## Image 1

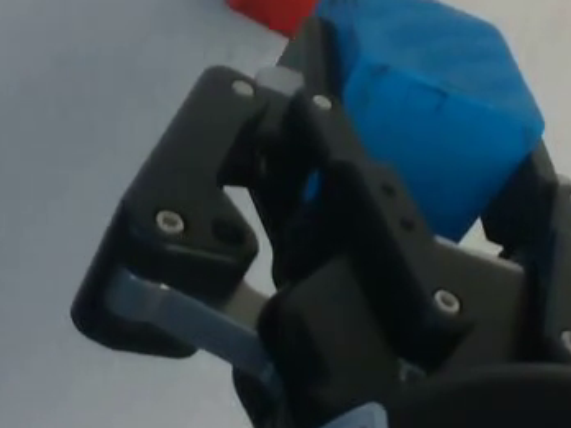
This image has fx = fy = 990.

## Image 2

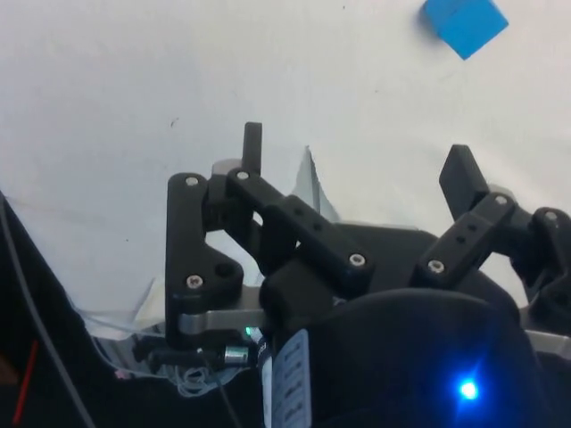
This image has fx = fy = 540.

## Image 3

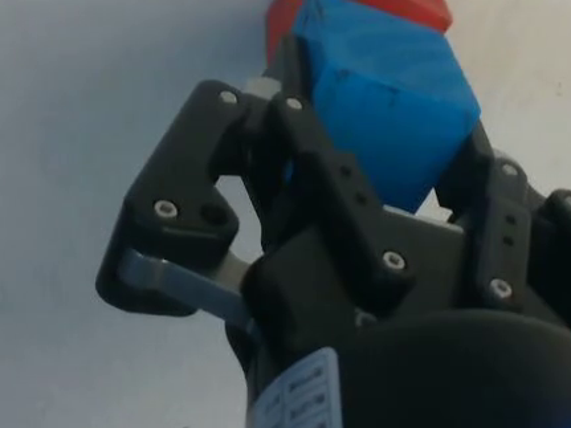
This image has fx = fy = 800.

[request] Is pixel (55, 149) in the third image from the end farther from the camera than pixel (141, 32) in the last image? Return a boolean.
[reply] True
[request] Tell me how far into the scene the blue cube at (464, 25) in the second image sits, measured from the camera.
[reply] 488 mm
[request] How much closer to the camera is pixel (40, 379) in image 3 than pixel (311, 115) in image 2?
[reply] 137 mm
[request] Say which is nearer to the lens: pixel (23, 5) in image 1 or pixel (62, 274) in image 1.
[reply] Pixel (23, 5) in image 1
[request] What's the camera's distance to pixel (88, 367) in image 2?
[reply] 1060 mm
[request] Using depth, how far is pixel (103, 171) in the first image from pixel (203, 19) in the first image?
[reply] 84 mm
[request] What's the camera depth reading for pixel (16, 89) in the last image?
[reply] 352 mm
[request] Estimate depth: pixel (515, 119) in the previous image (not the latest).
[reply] 633 mm
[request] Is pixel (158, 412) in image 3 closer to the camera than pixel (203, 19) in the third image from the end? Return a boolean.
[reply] False
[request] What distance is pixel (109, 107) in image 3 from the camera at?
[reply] 360 mm
